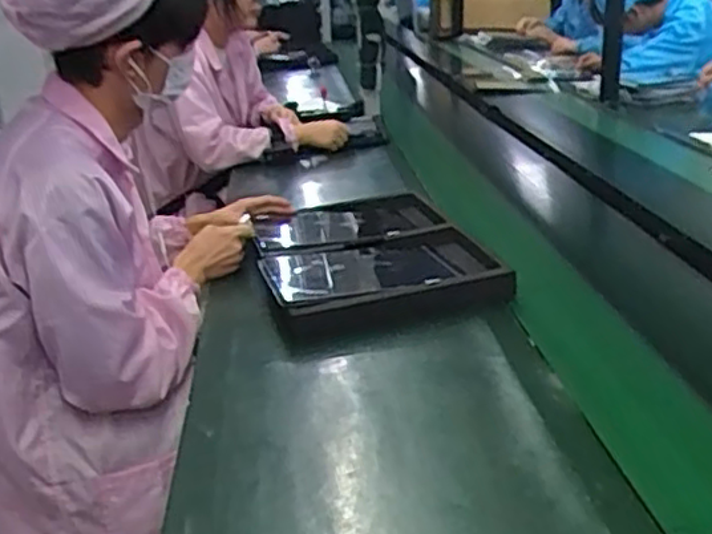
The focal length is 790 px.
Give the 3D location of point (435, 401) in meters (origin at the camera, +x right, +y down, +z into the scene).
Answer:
(0.081, 0.138, 0.807)

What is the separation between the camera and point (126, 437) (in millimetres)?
1041

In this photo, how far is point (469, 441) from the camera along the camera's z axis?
734 mm

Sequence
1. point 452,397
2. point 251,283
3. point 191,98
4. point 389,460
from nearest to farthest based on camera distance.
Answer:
point 389,460, point 452,397, point 251,283, point 191,98

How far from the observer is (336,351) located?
95.7 cm

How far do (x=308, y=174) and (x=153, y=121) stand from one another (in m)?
0.35

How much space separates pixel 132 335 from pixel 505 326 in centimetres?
45.2

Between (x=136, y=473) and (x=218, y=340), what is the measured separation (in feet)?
0.66

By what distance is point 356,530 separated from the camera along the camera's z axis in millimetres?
640

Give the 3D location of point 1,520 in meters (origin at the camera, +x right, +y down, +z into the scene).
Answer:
(-0.459, 0.329, 1.042)

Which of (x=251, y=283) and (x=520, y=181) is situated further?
(x=520, y=181)

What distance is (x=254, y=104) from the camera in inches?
85.72

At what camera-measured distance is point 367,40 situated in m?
2.16

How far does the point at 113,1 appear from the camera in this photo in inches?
39.27

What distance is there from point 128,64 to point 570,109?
1759mm

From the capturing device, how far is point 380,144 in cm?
183.8

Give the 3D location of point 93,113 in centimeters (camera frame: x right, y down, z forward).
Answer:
(-34.4, -20.1, 104.9)

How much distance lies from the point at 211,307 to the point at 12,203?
0.31m

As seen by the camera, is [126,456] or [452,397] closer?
[452,397]

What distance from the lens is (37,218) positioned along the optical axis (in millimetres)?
899

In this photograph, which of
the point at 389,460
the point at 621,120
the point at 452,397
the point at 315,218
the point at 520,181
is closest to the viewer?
the point at 389,460

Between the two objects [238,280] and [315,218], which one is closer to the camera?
[238,280]

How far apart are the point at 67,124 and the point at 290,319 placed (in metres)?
0.37
